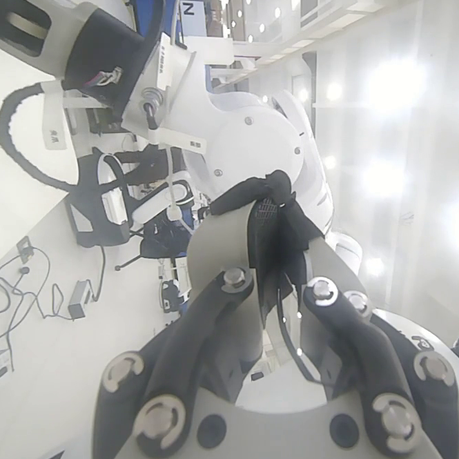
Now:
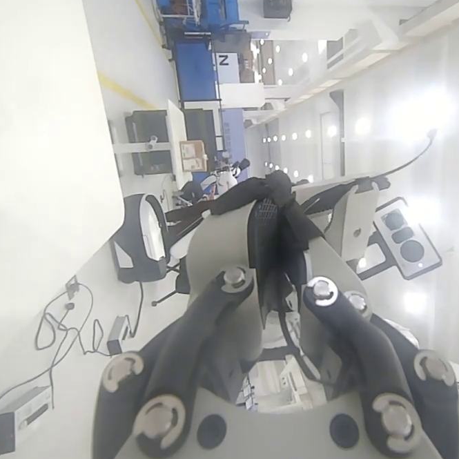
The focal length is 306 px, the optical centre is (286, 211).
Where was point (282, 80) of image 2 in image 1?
[253, 36]
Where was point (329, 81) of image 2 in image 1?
[302, 41]
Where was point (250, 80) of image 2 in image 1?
[218, 34]
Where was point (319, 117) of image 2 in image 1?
[290, 80]
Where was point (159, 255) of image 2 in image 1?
[121, 219]
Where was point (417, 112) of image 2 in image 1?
[389, 80]
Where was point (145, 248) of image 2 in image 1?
[105, 212]
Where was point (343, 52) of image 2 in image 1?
[317, 9]
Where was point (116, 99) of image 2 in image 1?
hidden
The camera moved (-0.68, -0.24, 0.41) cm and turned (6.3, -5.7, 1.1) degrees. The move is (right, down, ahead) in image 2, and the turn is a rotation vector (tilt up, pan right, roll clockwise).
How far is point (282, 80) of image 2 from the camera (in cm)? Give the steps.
Same point in image 1: (253, 36)
Lens distortion: small
With the camera's turn undone = (253, 36) rotated by (-6.3, 5.7, -1.1) degrees = (282, 79)
Disparity in y = 79 − 80 = -1 px, too small to triangulate
Depth ≈ 694.3 cm
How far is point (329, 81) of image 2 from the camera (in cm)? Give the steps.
Same point in image 1: (302, 41)
Lens distortion: small
With the camera's turn undone = (302, 41) rotated by (-6.3, 5.7, -1.1) degrees = (328, 81)
Disparity in x = 328 − 329 = -1 px, too small to triangulate
Depth ≈ 598.8 cm
